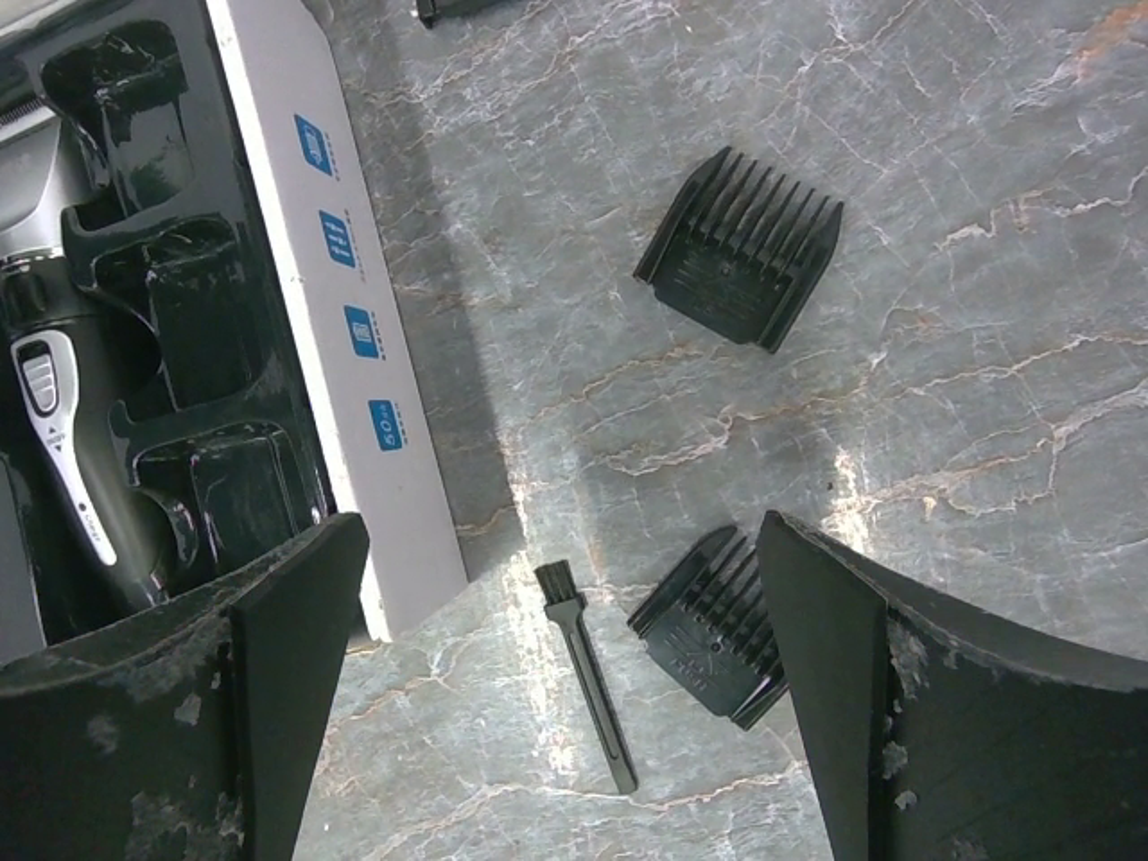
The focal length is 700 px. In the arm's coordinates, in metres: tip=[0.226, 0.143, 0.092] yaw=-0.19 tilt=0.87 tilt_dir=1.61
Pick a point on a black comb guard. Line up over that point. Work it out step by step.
Black comb guard: at (739, 252)
Spot straight below the gripper: (628, 488)
Offset right in the image ≈ 0.036 m
Offset up in the image ≈ 0.072 m
Image right, in the arm's axes = (cos(yaw), sin(yaw)) = (cos(-0.19), sin(-0.19)) = (0.982, -0.189)
Image up, in the arm's axes = (-sin(yaw), cos(yaw)) = (0.189, 0.982)
Move = offset right × image right + offset up × image up = 0.036 × (0.982, -0.189) + 0.072 × (0.189, 0.982) = (0.049, 0.064) m
Goal = tip + move = (0.226, 0.143) + (0.049, 0.064) = (0.275, 0.207) m
Distance to move = √(0.049² + 0.064²) = 0.081 m
Already lined up (within 0.02 m)? 0.081 ≥ 0.02, so no
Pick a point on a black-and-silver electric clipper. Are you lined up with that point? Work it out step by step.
Black-and-silver electric clipper: at (69, 375)
Spot straight below the gripper: (628, 488)
Offset right in the image ≈ -0.167 m
Offset up in the image ≈ 0.037 m
Image right, in the arm's axes = (cos(yaw), sin(yaw)) = (cos(-0.19), sin(-0.19)) = (0.982, -0.189)
Image up, in the arm's axes = (-sin(yaw), cos(yaw)) = (0.189, 0.982)
Move = offset right × image right + offset up × image up = -0.167 × (0.982, -0.189) + 0.037 × (0.189, 0.982) = (-0.157, 0.068) m
Goal = tip + move = (0.226, 0.143) + (-0.157, 0.068) = (0.069, 0.211) m
Distance to move = √((-0.157)² + 0.068²) = 0.171 m
Lined up (within 0.02 m)? 0.171 ≥ 0.02, so no
